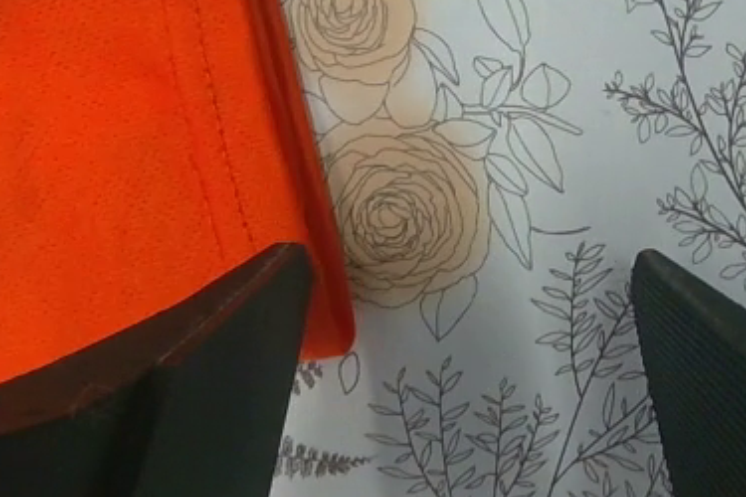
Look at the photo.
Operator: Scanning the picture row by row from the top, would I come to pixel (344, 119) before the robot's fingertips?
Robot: yes
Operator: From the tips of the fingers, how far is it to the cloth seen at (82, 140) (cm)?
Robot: 8.1 cm
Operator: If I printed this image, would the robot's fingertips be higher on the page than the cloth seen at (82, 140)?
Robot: no
